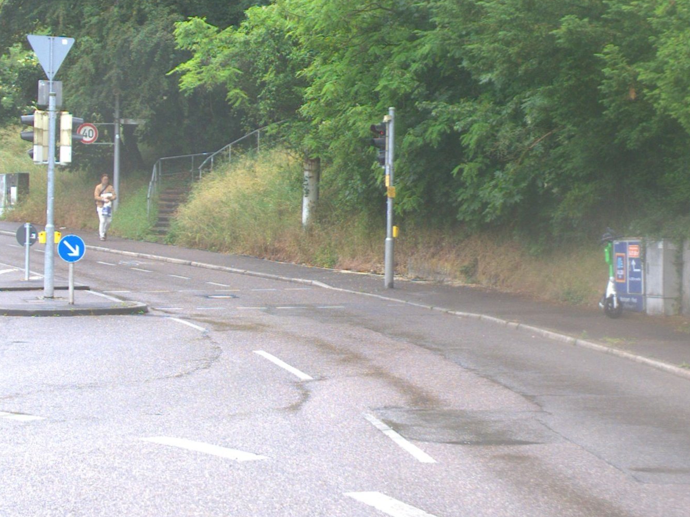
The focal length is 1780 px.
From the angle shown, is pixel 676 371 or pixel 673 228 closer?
pixel 676 371

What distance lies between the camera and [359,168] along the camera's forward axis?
37.3 meters

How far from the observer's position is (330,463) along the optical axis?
39.0ft

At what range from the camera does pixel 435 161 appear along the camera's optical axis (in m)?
33.4

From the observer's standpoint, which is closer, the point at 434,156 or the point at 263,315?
the point at 263,315

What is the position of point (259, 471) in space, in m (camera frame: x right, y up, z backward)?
(-0.55, -1.35, -11.36)

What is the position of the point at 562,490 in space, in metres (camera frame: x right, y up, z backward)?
(1.33, -1.41, -10.95)

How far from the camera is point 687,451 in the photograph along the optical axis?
12.8 meters

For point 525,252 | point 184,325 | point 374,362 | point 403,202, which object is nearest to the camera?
point 374,362

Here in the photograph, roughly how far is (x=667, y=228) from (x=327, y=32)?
10135 millimetres

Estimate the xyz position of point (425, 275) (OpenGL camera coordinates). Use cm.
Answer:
(160, -33, -3562)

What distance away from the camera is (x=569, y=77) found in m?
26.6

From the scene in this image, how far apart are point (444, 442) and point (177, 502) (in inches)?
139

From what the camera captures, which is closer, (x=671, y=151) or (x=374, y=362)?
(x=374, y=362)

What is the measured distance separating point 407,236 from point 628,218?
182 inches

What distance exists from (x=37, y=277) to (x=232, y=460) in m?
21.6

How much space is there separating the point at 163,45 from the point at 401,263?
756 inches

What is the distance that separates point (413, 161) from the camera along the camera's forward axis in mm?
34084

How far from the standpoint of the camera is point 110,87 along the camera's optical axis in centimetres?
5083

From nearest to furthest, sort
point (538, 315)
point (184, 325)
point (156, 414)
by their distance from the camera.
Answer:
1. point (156, 414)
2. point (184, 325)
3. point (538, 315)

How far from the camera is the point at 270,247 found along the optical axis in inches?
1653

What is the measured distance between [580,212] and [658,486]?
1937cm

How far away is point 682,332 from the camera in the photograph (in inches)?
910
